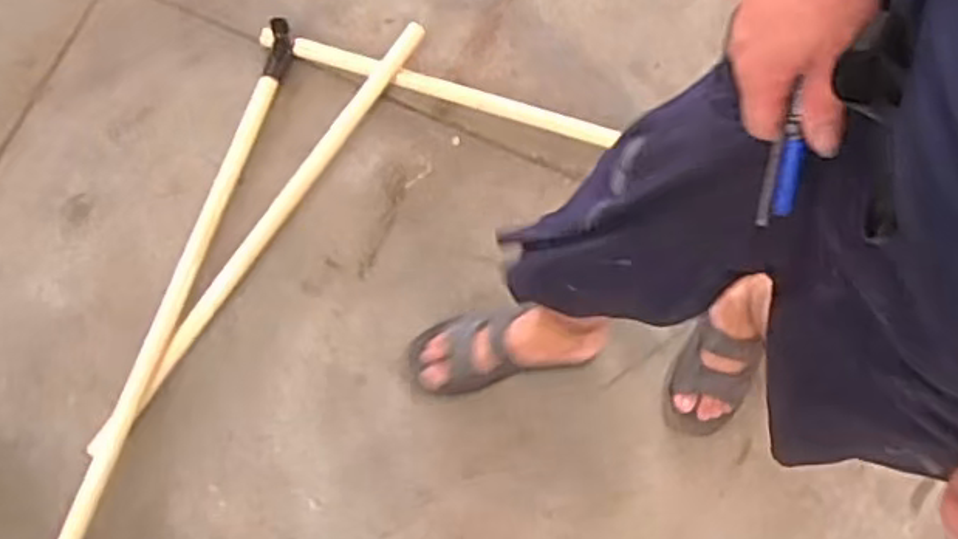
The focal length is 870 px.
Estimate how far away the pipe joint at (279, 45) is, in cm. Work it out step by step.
Edge pixels: (284, 17), (274, 80)
Actual size ~ 9.6 cm
Size in pixels = sqrt((284 - 274)**2 + (80 - 17)**2) = 64 px
Depth = focal length * actual size / size in pixels = 870 * 9.6 / 64 = 130.5 cm
